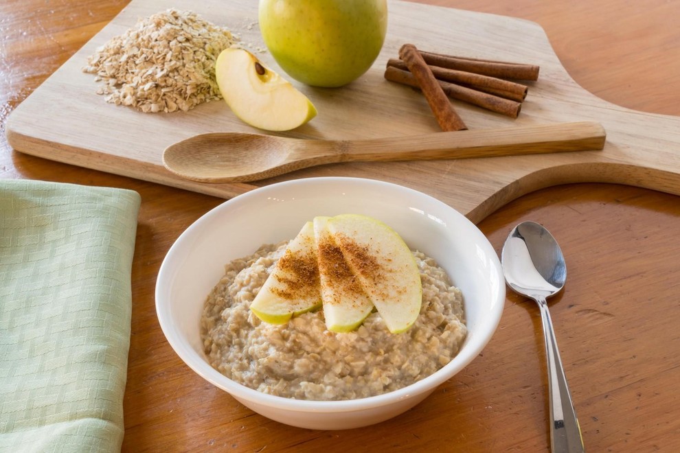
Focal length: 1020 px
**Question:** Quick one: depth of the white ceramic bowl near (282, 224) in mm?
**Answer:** 502 mm

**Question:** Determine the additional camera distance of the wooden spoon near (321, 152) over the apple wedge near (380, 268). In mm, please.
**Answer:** 101 mm

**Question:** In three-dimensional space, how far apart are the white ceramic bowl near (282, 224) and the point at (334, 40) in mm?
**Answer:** 139 mm

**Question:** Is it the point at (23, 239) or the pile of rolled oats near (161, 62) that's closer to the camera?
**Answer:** the point at (23, 239)

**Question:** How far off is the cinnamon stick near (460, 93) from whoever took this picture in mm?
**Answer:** 611 mm

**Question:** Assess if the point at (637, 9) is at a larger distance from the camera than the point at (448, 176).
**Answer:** yes

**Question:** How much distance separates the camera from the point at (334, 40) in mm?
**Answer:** 589 mm

